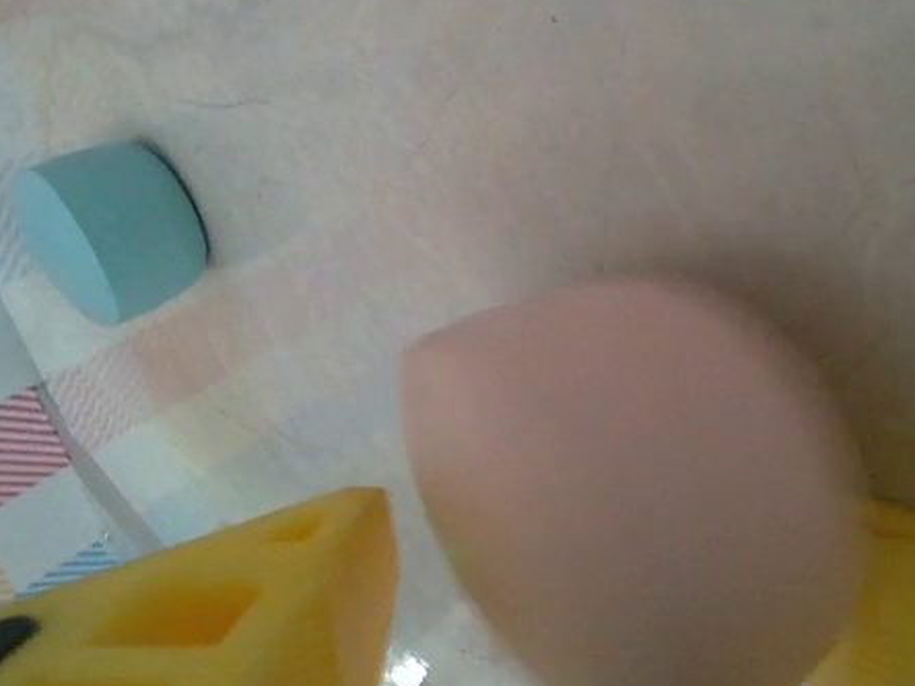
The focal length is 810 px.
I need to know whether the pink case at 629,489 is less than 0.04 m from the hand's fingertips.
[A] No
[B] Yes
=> B
